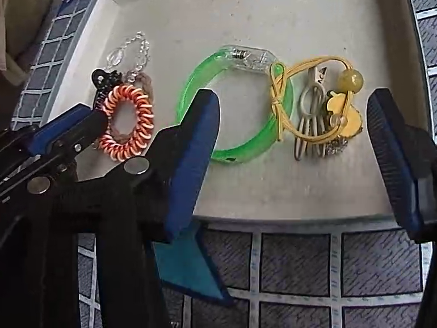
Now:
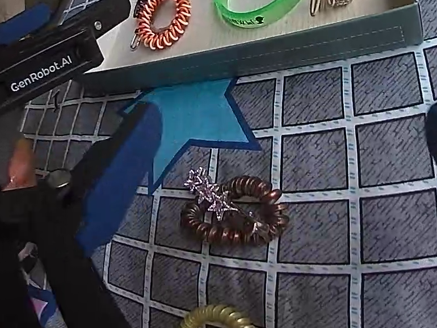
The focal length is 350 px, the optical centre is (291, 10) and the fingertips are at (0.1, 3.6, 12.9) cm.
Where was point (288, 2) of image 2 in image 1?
[267, 139]
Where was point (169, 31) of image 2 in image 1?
[130, 146]
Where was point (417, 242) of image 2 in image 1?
out of view
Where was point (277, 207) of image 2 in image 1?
out of view
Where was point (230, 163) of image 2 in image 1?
[204, 316]
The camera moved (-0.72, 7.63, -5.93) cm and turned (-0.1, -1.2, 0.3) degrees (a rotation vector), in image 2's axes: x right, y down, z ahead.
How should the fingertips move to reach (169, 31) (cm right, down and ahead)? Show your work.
In image 1: (130, 146)
Lens distortion: too large to triangulate
Estimated depth ≈ 27.2 cm
Right of the camera ≈ -9.8 cm
Down from the camera ≈ 1.7 cm
From the fingertips = (right, down, depth) − fingertips = (-9.8, 1.7, 27.2) − (0.1, 3.6, 12.9) = (-9.9, -1.9, 14.3) cm
Would the fingertips close on that exact spot? no
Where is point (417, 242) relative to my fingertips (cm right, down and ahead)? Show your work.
In image 1: out of view, so can't triangulate
Estimated depth ≈ 12.6 cm
Right of the camera ≈ 5.8 cm
Down from the camera ≈ 10.6 cm
From the fingertips = (right, down, depth) − fingertips = (5.8, 10.6, 12.6) − (0.1, 3.6, 12.9) = (5.7, 7.0, -0.3) cm
Would the fingertips close on that exact spot? no
